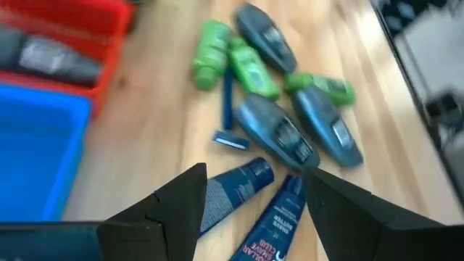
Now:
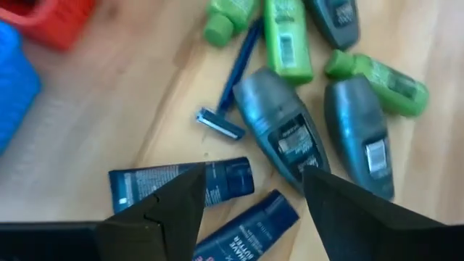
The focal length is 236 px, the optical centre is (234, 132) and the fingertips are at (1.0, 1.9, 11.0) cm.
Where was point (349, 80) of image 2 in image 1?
[305, 88]
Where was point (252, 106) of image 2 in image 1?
[251, 119]
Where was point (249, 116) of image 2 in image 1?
[251, 127]
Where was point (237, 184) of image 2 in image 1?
[263, 175]
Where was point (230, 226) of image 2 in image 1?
[267, 210]
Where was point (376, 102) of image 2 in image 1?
[327, 98]
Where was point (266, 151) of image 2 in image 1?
[271, 148]
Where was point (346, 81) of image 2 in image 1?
[303, 89]
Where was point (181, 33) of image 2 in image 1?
[177, 87]
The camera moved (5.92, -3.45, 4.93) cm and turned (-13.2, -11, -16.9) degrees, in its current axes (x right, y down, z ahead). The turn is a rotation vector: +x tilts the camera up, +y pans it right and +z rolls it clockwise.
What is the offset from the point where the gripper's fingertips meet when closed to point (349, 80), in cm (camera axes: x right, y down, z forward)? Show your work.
Match in image 1: (305, 88)
Lens distortion: small
With the camera's turn undone = (305, 88) rotated by (13.2, 11, 16.9) degrees = (385, 56)
Parallax in x = 385 - 349 = 36 px
Pixels from centre = 385 - 234 = 151 px
Depth = (focal length · move right - pixels from centre · move ahead) / parallax = (236 · 5.92 - 151 · 4.93) / 36 = (1397.12 - 744.43) / 36 = 652.69 / 36 = 18.1 cm
Right of the camera ≈ 9.0 cm
Down from the camera ≈ -4.1 cm
Offset = (right, down, depth) - fingertips = (9.0, -4.1, 18.1) - (1.0, 1.9, 11.0) = (8.0, -6.0, 7.1) cm
Is that point where the fingertips would close? no
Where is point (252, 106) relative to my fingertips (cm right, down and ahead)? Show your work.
Match in image 1: (251, 119)
Lens distortion: small
With the camera's turn undone = (251, 119) rotated by (13.2, 11, 16.9) degrees = (311, 75)
Parallax in x = 311 - 252 = 59 px
Pixels from centre = 311 - 234 = 77 px
Depth = (focal length · move right - pixels from centre · move ahead) / parallax = (236 · 5.92 - 77 · 4.93) / 59 = (1397.12 - 379.61) / 59 = 1017.51 / 59 = 17.2 cm
Right of the camera = (x - centre x) · depth / focal length = (252 - 234) · 17.2 / 236 = 1.3 cm
Down from the camera = (y - centre y) · depth / focal length = (106 - 132) · 17.2 / 236 = -1.9 cm
Offset = (right, down, depth) - fingertips = (1.3, -1.9, 17.2) - (1.0, 1.9, 11.0) = (0.3, -3.8, 6.2) cm
Is that point where the fingertips would close? no
